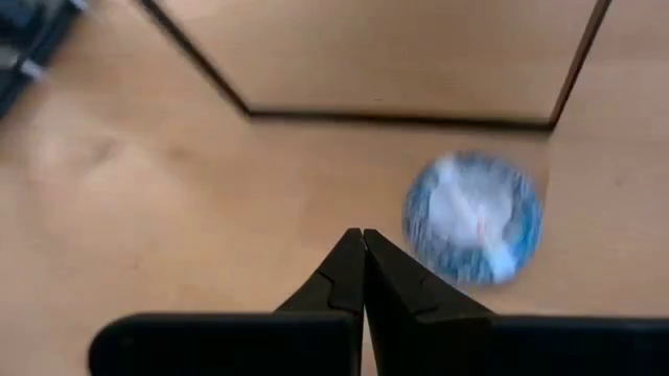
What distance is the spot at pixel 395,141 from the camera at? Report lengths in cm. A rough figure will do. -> Roughly 21 centimetres.
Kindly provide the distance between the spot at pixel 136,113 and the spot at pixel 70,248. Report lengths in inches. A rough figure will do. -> Roughly 5 inches.
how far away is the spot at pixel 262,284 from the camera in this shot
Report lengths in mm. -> Roughly 206 millimetres.
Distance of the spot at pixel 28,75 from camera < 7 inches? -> Nope.
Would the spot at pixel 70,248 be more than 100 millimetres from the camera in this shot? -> Yep.
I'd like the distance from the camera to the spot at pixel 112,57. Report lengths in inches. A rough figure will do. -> Roughly 14 inches.
